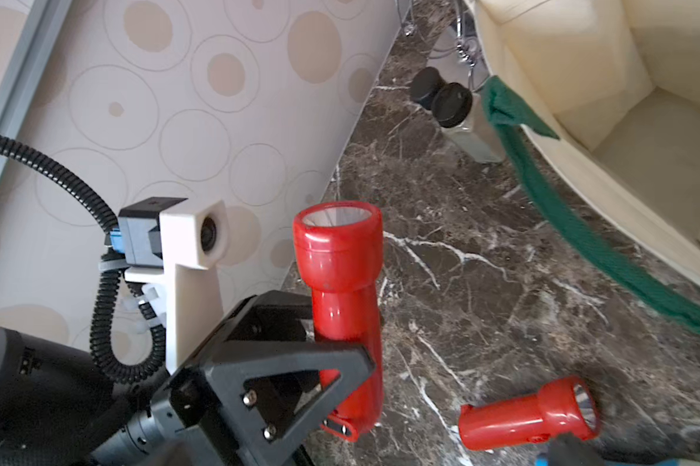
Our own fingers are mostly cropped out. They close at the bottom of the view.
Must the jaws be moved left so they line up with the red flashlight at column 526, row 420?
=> no
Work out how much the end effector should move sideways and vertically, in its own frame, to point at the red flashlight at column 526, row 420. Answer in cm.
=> 13.5 cm to the right and 20.1 cm down
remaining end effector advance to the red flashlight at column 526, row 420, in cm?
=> 17.8 cm
